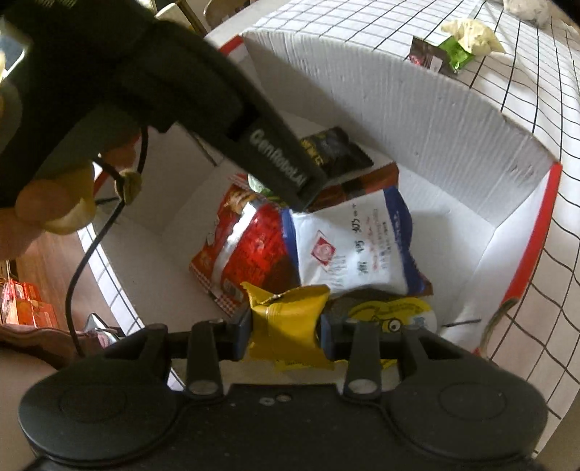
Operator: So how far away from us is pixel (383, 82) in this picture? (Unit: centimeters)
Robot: around 15.9 centimetres
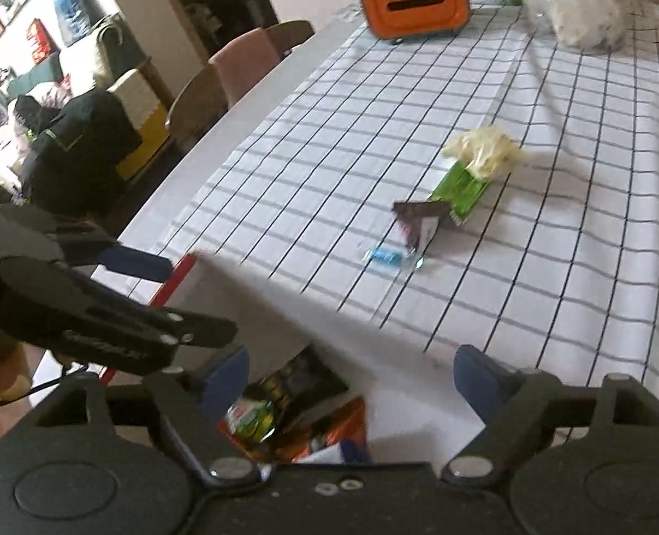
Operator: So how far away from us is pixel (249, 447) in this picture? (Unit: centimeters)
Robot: around 29.4 centimetres
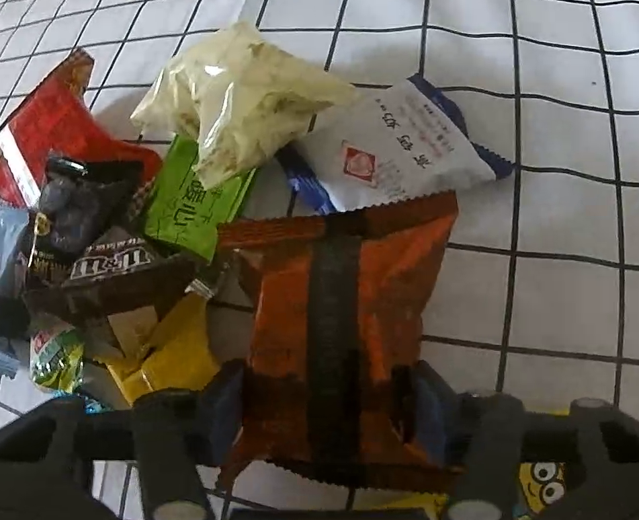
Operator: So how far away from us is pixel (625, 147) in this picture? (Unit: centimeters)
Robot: around 19.1 centimetres
